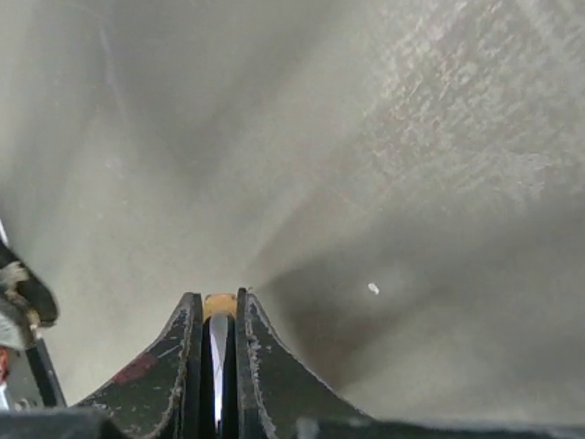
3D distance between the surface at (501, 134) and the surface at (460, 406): 75 mm
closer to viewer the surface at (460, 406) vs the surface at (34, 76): The surface at (460, 406)
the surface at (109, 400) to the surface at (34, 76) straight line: 308 mm
